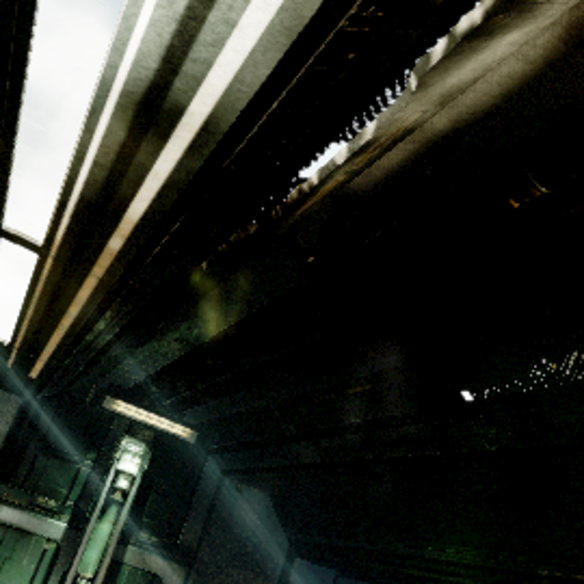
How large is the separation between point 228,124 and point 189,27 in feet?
1.61

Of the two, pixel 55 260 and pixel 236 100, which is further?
pixel 55 260

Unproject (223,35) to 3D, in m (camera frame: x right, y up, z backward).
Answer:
(-0.24, 0.87, -2.44)

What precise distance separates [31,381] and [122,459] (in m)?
2.24

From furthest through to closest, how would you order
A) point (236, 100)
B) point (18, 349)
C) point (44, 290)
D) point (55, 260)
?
1. point (18, 349)
2. point (44, 290)
3. point (55, 260)
4. point (236, 100)

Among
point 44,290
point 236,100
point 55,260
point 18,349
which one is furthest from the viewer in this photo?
point 18,349

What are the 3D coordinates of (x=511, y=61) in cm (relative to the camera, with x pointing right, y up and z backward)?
(92, 96, -300)

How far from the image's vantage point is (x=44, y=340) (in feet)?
23.6

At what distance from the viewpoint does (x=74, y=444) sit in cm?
1132

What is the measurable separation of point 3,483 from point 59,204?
26.8 feet

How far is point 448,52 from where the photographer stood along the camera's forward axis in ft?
9.05

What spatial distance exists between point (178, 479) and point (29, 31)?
10154 mm

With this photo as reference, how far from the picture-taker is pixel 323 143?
331 centimetres

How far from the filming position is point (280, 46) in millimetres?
2404

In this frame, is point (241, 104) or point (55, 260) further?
point (55, 260)

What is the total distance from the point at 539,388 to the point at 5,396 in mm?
8733

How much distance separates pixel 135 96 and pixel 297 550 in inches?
425

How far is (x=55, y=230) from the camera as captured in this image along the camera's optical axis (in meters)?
4.44

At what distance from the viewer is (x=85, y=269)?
4907 millimetres

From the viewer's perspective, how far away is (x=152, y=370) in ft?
35.1

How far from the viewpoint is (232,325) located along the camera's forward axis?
279 inches

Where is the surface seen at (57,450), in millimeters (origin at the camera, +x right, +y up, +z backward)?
(-3870, -2652, -11177)
